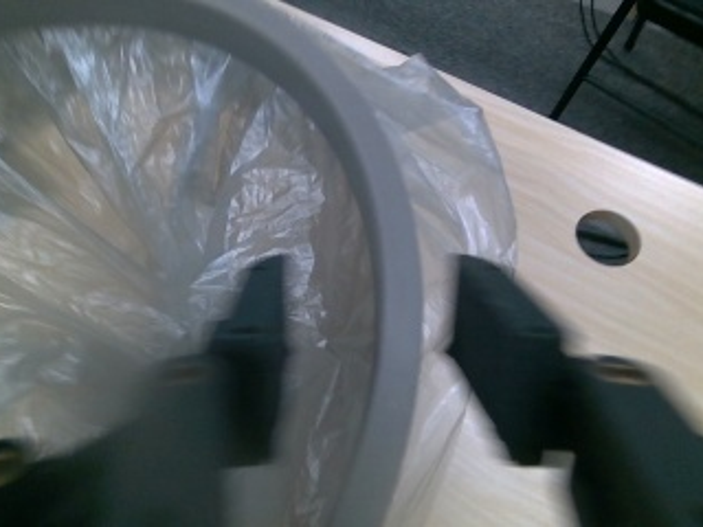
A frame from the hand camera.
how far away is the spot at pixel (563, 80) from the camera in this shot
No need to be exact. It's about 131 cm away.
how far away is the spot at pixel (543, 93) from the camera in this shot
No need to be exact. It's about 130 cm away.
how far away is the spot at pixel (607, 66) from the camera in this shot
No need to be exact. It's about 133 cm away.
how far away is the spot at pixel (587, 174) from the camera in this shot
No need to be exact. It's about 41 cm away.
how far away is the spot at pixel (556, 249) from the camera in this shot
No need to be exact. It's about 39 cm away.
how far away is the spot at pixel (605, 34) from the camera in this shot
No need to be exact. It's about 100 cm away.
